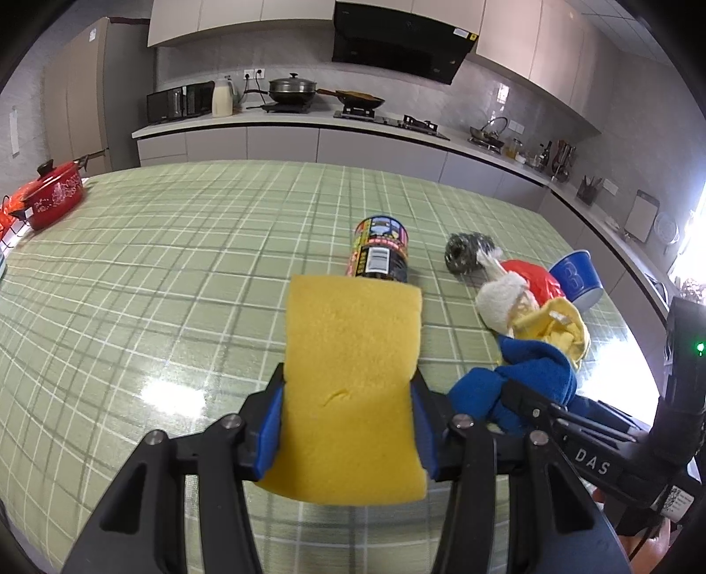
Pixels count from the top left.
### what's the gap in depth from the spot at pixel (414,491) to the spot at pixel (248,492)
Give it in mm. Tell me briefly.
Roughly 31 millimetres.

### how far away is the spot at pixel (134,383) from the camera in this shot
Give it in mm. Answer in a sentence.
It's 144 millimetres away.

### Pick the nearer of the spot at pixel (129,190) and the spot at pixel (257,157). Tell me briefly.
The spot at pixel (129,190).

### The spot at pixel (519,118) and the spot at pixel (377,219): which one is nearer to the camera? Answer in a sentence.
The nearer one is the spot at pixel (377,219).

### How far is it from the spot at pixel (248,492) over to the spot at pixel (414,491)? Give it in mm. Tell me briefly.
Best guess: 94 millimetres.

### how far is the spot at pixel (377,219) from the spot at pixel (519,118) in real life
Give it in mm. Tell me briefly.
~2383 millimetres

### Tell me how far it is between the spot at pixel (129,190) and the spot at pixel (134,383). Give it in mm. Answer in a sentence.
I'd say 419 millimetres.

